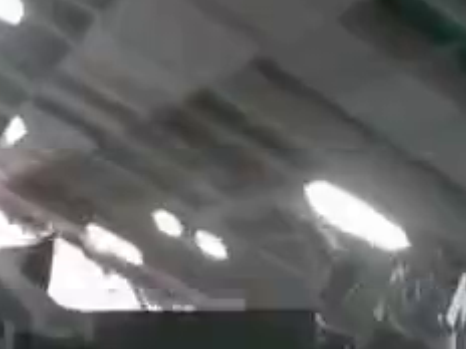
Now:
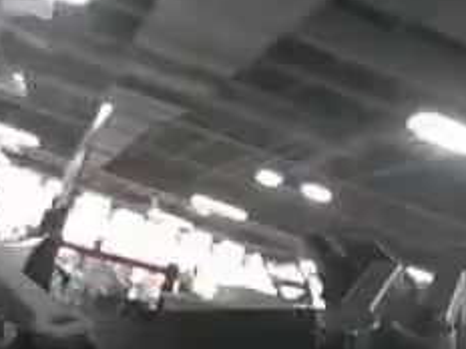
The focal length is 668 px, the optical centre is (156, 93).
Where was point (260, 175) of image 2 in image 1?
[159, 219]
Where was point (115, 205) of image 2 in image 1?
[8, 223]
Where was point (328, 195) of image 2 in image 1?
[222, 251]
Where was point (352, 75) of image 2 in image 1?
[261, 137]
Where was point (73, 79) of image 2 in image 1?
out of view
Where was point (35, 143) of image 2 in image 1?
out of view
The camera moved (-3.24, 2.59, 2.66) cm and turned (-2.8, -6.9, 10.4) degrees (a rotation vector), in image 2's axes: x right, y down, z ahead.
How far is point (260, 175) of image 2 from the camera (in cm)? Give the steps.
Match in image 1: (159, 219)
Lens distortion: small
With the camera's turn undone = (159, 219) rotated by (2.8, 6.9, -10.4) degrees = (259, 177)
Parallax in y = 177 − 175 = 2 px, too small to triangulate
Depth by eye ≈ 1005.5 cm
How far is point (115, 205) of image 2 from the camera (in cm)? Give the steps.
Match in image 1: (8, 223)
Lens distortion: small
With the camera's turn undone = (8, 223) rotated by (2.8, 6.9, -10.4) degrees = (113, 204)
Parallax in x = 113 − 115 = -2 px, too small to triangulate
Depth by eye ≈ 986.9 cm
